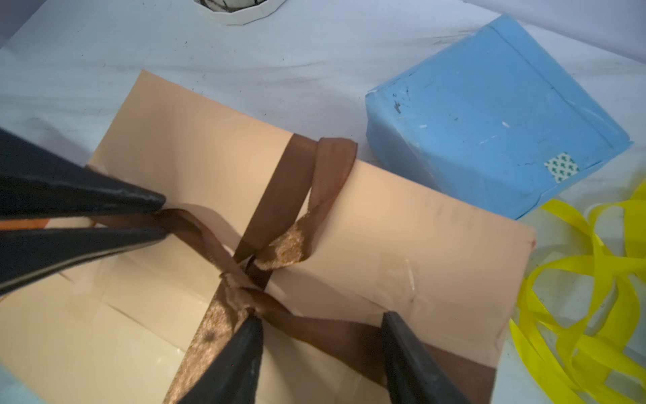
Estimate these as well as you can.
1. Compute the distance along the gripper's forward axis from the finger tips to the yellow ribbon. (Unit: metres) Number only.
0.092
2. Compute the distance along the gripper's forward axis from the finger tips to the blue box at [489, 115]. (Unit: metres) Number only.
0.117
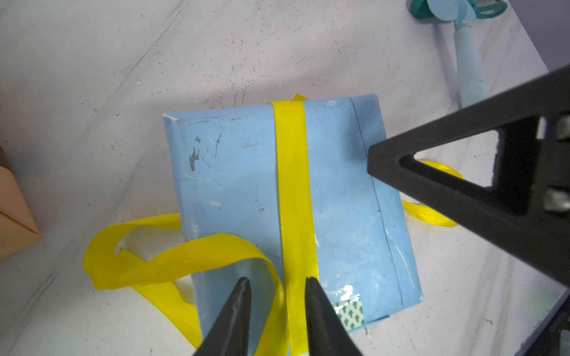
3. Compute the distance along the gripper's forward axis from the finger tips to the bright yellow ribbon at [293, 184]. (Unit: metres) Number only.
0.038
